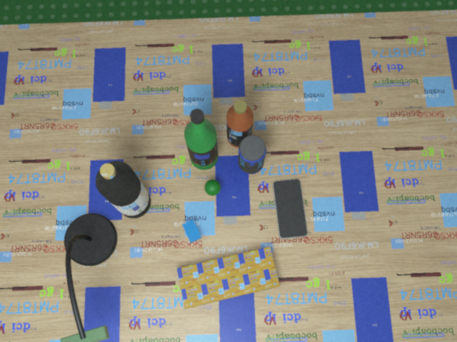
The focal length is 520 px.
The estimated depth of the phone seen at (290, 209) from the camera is 1.36 m.
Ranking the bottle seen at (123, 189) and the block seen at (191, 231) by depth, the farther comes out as the block.
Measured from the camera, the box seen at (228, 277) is 1.30 m away.
